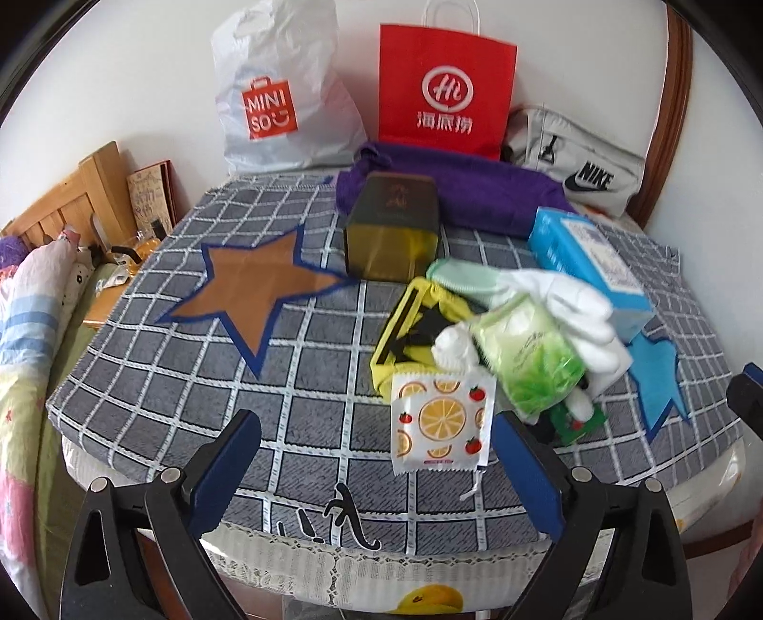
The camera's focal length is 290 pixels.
Q1. If a detector's box slid from the yellow pouch onto the green tissue pack by mistake, did it slide left or right?
A1. right

Q2. If the robot visits the yellow pouch first and then the green tissue pack, which way does it travel between them, left or right?
A2. right

